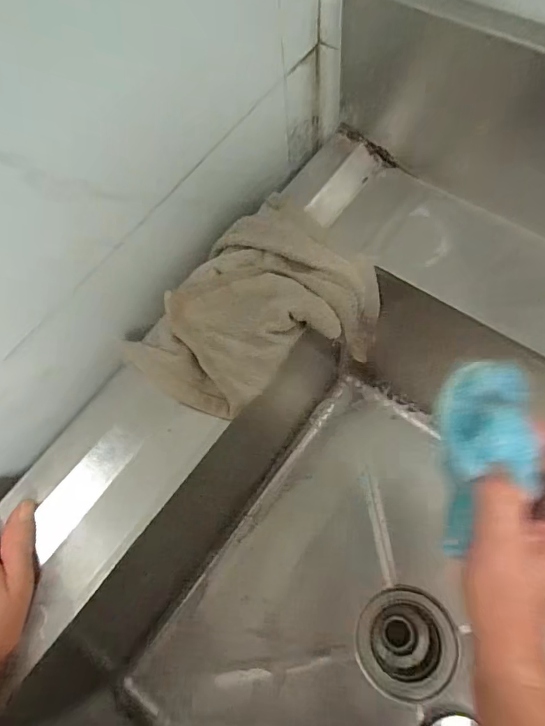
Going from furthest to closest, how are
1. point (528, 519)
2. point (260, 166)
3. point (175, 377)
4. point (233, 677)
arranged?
point (233, 677), point (260, 166), point (175, 377), point (528, 519)

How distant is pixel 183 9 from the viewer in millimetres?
459

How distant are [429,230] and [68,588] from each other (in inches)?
16.81

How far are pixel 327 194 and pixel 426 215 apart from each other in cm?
9.7

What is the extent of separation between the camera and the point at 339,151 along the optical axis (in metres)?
0.463

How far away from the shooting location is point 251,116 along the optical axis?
423 millimetres

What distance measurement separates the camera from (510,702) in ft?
0.833

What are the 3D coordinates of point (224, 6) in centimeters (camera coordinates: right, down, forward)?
(-4.8, -35.6, 47.2)

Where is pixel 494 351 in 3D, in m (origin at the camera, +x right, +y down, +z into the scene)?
(0.192, -0.010, 0.409)

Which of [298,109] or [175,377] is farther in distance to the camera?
[298,109]

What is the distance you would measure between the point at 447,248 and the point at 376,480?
1.109 feet

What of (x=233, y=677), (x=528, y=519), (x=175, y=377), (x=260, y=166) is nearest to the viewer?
(x=528, y=519)

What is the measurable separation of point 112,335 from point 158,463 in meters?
0.119

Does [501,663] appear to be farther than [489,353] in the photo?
No

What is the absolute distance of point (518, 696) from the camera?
0.830ft

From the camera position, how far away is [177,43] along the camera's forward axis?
46.9 cm

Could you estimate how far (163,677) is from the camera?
560 millimetres

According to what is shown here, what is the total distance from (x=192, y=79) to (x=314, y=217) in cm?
20.4

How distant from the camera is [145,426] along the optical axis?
389mm

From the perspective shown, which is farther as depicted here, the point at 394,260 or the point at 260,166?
the point at 260,166

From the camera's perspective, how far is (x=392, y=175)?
47.0 cm

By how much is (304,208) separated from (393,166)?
10.7 centimetres

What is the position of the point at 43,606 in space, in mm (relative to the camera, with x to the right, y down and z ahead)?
(-170, 181, 352)
